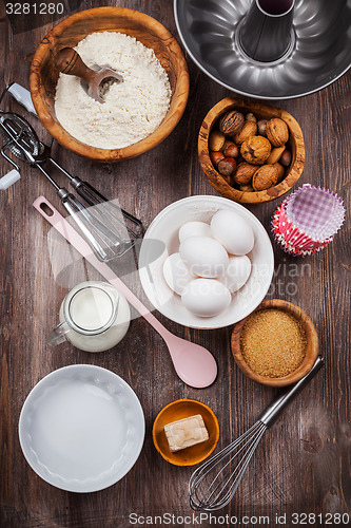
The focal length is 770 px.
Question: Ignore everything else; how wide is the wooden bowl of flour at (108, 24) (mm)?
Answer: About 190 mm

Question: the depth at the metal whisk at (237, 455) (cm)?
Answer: About 98.1 cm

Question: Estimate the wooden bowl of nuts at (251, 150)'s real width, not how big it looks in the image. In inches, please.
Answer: About 5.3 in

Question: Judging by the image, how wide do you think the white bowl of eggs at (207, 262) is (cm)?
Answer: About 15.9 cm

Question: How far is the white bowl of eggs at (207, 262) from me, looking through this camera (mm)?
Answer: About 886 mm

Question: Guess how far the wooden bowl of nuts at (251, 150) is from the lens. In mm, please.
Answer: About 928 mm

